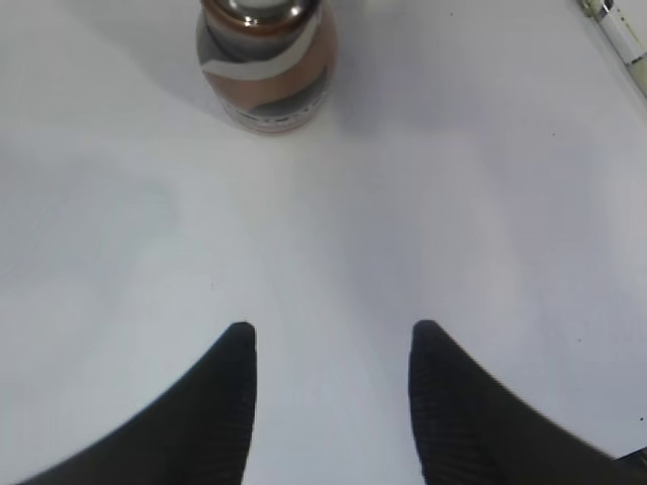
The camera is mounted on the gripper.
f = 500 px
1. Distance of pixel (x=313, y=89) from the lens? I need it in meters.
Maybe 0.21 meters.
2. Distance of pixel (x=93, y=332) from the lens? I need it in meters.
Maybe 0.28 meters.
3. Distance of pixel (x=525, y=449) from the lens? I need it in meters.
Maybe 0.07 meters.
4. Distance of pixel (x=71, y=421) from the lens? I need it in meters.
Maybe 0.28 meters.
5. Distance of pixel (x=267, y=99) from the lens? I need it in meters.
Maybe 0.20 meters.
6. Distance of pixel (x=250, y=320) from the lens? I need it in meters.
Maybe 0.29 meters.
